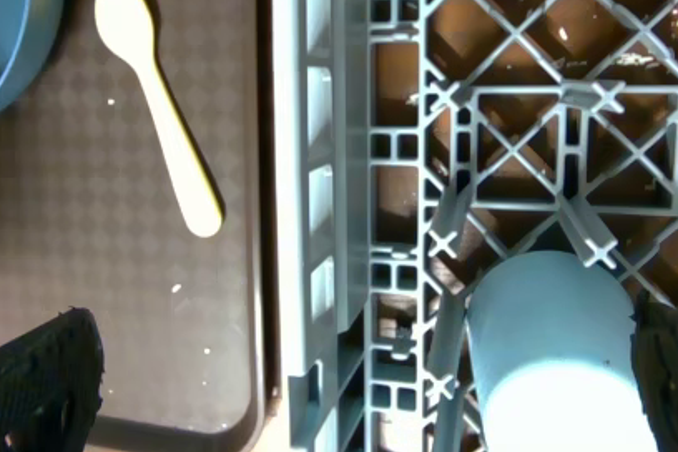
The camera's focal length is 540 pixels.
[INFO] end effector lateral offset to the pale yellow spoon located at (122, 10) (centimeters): 13 to the left
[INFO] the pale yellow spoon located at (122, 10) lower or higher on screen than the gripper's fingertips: higher
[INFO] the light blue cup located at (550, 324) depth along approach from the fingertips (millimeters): 78
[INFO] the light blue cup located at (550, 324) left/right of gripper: right
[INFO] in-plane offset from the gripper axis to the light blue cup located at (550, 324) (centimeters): 7 to the right, 6 down
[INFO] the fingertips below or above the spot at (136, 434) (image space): above
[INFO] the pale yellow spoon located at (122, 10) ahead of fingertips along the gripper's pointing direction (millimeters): 240
